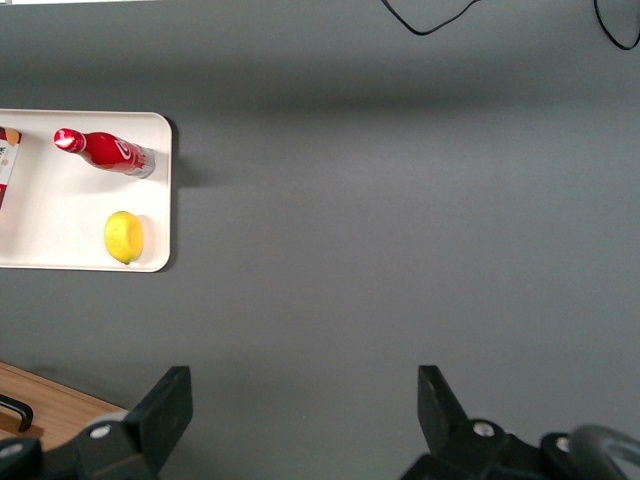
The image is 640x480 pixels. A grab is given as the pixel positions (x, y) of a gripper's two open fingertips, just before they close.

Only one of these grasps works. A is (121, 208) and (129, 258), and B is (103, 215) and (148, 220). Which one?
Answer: B

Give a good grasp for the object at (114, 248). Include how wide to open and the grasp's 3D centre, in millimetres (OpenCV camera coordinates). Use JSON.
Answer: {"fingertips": [[102, 239], [148, 231]], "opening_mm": 77, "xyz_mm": [-326, -8, 628]}

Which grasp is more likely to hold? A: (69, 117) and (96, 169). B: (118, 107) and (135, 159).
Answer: A

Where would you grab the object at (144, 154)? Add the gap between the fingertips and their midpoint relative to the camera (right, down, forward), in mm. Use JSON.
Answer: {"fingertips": [[76, 117], [93, 170]], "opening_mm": 73, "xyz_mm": [-313, -127, 500]}

